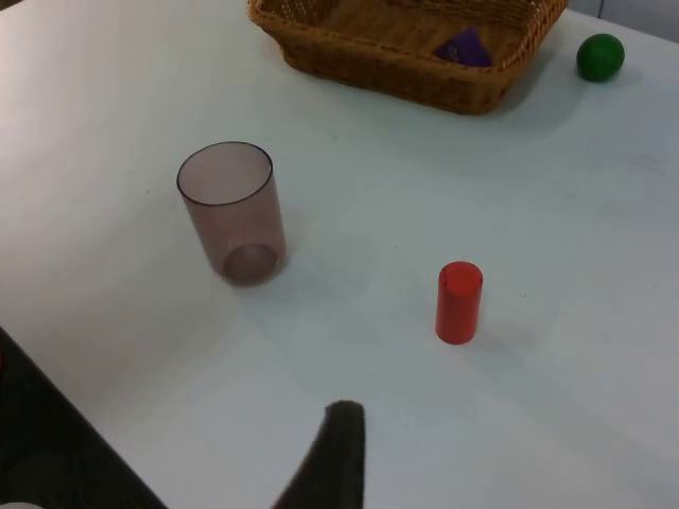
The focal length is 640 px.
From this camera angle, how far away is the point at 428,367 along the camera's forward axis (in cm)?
45.5

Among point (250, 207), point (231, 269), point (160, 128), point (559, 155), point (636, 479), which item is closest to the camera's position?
point (636, 479)

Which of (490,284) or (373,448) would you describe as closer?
(373,448)

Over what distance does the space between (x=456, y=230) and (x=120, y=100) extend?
399 mm

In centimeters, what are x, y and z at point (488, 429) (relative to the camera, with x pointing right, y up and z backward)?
(9.7, -10.2, -42.1)

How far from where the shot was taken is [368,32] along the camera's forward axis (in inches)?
29.19

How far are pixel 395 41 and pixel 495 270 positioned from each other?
1.117ft

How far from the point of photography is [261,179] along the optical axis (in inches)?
19.10

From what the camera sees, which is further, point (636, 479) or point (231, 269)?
point (231, 269)

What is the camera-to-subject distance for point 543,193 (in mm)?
561

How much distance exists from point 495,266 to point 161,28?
53.3cm

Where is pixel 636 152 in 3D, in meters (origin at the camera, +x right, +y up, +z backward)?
(0.268, 0.109, -0.587)

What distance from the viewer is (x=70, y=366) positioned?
1.568ft

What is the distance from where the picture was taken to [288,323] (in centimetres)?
48.9

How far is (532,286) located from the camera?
0.495 metres

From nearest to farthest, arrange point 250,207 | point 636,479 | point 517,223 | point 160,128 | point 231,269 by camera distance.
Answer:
point 636,479 < point 250,207 < point 231,269 < point 517,223 < point 160,128

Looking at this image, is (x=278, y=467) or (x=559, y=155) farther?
(x=559, y=155)

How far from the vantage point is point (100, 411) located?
1.482 feet

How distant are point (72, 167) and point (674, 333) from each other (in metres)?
0.542

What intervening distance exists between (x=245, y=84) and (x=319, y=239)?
0.253 metres

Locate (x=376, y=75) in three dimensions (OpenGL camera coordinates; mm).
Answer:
(38, 197, -647)

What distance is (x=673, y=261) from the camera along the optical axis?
1.647 feet
